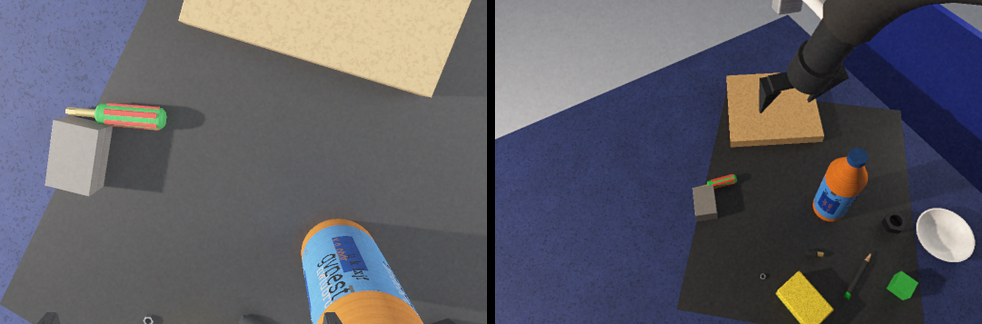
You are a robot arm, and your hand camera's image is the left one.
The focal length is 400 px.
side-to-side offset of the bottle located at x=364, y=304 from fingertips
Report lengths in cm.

right by 9.4 centimeters

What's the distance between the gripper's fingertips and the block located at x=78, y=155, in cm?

26.7 centimeters

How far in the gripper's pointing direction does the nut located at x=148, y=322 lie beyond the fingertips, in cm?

20.0 centimeters

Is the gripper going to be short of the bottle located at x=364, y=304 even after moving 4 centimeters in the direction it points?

yep

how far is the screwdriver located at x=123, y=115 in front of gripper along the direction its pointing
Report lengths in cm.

24.5 centimeters

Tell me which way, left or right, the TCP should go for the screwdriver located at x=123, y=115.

left

